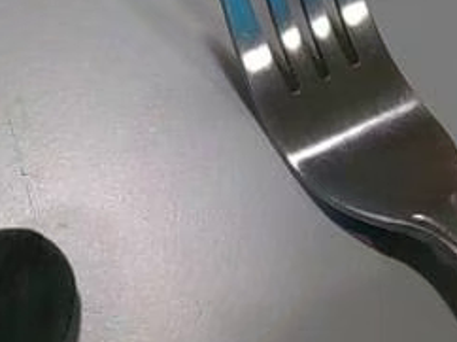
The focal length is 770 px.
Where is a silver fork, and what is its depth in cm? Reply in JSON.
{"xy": [338, 110], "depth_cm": 11.6}
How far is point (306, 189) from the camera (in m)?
0.117
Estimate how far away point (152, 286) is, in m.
0.111
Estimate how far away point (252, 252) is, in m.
0.113
